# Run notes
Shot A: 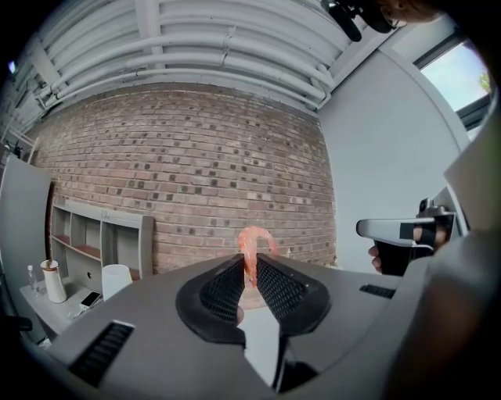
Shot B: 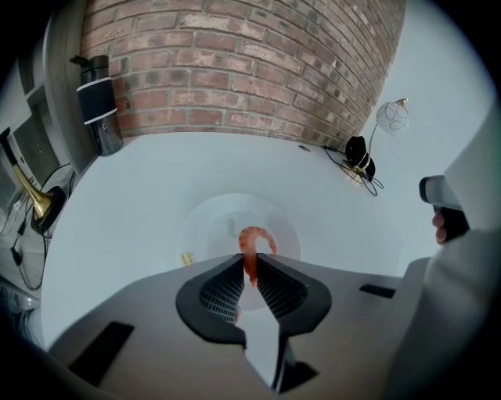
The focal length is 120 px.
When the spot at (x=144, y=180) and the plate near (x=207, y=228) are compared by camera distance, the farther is the spot at (x=144, y=180).
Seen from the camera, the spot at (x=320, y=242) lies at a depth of 17 cm.
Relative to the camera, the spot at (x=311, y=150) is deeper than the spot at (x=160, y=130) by 18 cm.
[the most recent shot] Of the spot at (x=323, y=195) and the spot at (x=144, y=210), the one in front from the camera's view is the spot at (x=144, y=210).
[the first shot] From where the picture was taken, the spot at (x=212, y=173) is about 69 cm away.
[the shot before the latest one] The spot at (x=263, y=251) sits 69 cm from the camera.
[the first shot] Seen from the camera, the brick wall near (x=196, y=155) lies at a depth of 67 cm.
